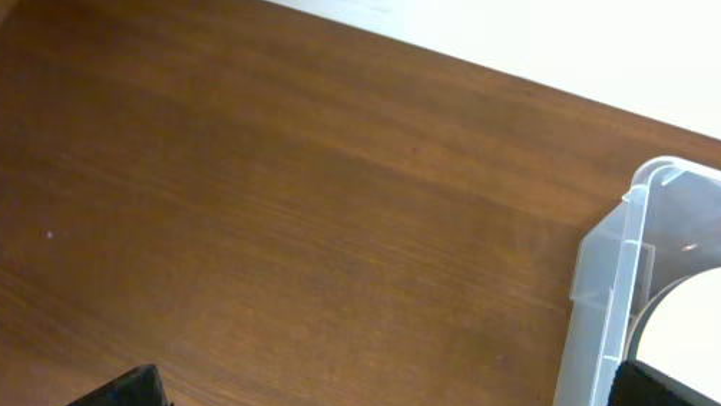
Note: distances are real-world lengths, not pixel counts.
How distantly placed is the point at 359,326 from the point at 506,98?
0.941ft

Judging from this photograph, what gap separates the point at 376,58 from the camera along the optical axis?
1.706 ft

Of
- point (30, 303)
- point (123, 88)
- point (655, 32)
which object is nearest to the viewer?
point (655, 32)

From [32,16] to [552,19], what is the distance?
1.827 ft

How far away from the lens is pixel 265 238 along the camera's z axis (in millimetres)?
455

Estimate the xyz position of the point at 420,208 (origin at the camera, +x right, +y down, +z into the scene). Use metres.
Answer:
(0.060, 0.006, 0.461)

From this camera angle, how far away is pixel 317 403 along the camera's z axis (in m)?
0.40

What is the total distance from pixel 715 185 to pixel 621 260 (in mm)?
94

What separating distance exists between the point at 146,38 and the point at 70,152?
15.0 centimetres

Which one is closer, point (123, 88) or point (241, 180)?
point (241, 180)

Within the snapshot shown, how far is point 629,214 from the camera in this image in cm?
31.6

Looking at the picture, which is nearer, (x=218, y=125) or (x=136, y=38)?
(x=218, y=125)

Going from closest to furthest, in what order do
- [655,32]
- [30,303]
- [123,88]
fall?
[655,32]
[30,303]
[123,88]

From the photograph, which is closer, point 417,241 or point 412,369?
point 412,369

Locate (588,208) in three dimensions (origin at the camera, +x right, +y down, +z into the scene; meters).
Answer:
(0.231, 0.006, 0.454)

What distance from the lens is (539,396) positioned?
1.304 ft

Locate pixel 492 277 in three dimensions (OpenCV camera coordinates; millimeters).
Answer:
(126, 71, 435)

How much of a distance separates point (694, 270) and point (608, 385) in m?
0.21

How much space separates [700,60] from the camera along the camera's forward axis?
0.40m

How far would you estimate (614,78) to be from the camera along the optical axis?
0.46 m

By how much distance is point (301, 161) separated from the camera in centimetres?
48.2

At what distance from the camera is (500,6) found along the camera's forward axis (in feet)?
1.42

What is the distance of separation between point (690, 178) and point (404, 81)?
29.2 cm
